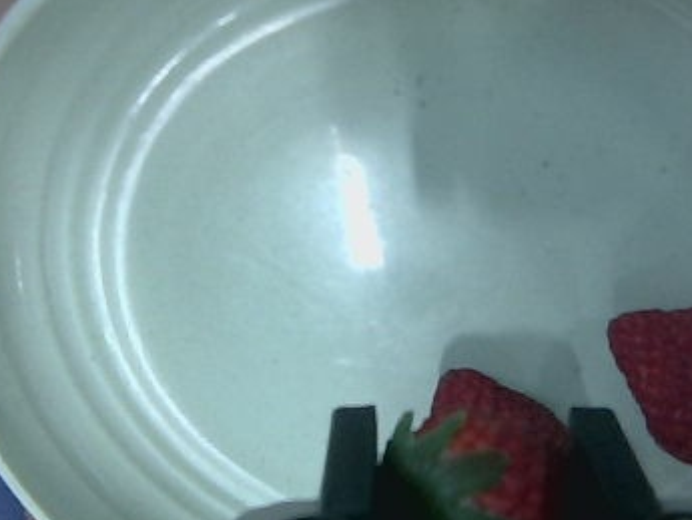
Would the gripper have to move left or right to meet the plate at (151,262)? Tell me briefly.
For the plate, it's left.
I want to know the distance between the gripper fingertips and the strawberry. Tell me briefly.
The gap is 3.1 cm.
Along the direction of approach, how far does the plate lie ahead of the tips? Tell me briefly.
That'd be 3.9 cm.
